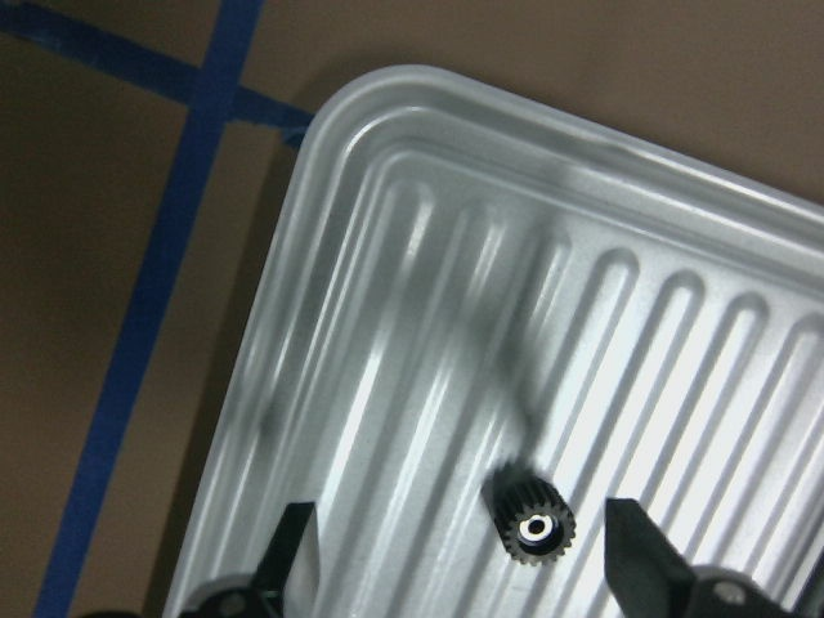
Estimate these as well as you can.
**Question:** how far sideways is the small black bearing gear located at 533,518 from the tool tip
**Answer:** Should be 2.2 cm right.

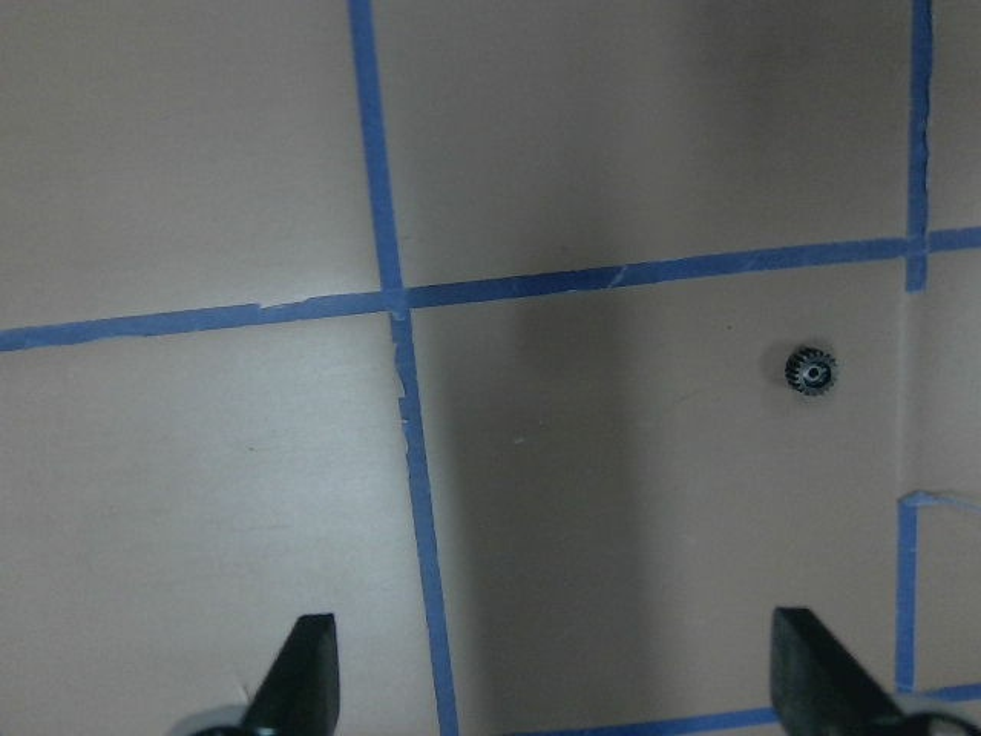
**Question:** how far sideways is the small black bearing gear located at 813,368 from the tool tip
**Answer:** Should be 13.6 cm right.

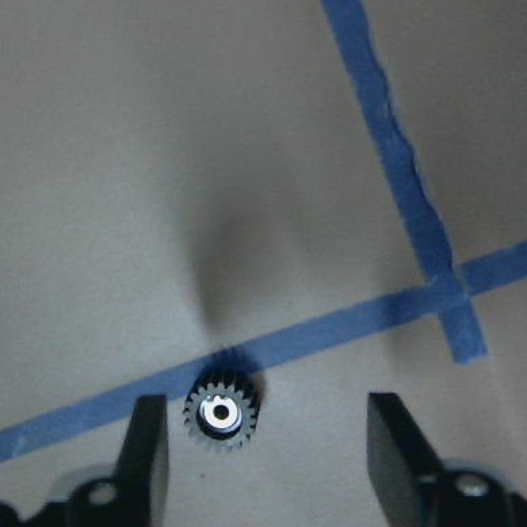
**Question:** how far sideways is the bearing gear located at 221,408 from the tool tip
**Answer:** Should be 1.1 cm left.

